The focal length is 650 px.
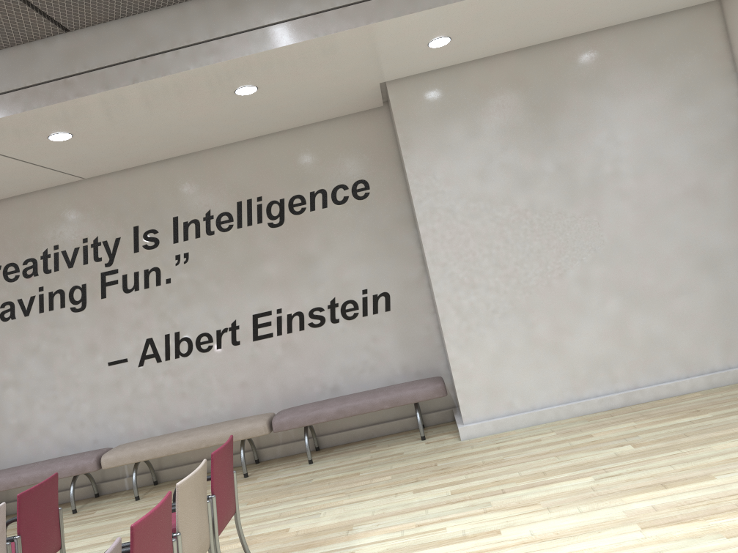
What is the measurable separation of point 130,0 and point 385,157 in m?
3.19

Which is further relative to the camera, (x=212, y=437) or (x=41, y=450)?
(x=41, y=450)

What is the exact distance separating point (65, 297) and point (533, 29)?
18.6ft

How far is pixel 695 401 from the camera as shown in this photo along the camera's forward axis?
5762mm

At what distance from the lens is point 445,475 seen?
527 cm

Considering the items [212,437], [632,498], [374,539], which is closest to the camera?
[632,498]

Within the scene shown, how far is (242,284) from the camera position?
285 inches

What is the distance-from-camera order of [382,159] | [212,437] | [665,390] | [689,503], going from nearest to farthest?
[689,503], [665,390], [212,437], [382,159]

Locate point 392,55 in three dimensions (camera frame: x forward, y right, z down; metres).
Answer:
(5.50, 0.20, -1.87)

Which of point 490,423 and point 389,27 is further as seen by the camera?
point 490,423

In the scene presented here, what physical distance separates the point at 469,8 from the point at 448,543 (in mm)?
3753

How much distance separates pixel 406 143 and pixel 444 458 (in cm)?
296

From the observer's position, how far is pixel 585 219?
6148 millimetres

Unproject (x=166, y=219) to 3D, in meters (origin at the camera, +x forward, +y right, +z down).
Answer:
(7.28, -2.26, -0.64)

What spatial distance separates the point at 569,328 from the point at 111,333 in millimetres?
4948

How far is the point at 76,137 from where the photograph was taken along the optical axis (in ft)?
18.9

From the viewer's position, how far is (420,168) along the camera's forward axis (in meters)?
6.25

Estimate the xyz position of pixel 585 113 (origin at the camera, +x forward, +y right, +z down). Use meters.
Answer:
(6.14, 2.04, -1.54)

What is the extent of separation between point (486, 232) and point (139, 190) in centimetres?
390

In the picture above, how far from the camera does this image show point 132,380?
24.0 ft

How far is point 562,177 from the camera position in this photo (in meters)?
6.16

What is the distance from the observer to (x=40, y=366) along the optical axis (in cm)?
738

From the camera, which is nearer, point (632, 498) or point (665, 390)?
point (632, 498)
